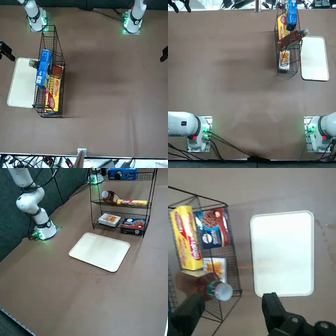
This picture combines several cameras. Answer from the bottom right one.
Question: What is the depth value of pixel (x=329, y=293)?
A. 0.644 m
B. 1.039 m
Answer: A.

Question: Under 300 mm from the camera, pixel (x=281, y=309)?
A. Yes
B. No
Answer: A.

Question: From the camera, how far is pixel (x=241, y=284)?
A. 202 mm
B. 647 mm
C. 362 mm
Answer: B.

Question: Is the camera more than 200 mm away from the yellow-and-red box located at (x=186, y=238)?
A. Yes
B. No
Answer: A.

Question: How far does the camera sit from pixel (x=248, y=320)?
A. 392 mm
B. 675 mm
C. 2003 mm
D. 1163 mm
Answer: B.

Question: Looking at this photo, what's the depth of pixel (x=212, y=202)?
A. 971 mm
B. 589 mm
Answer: B.

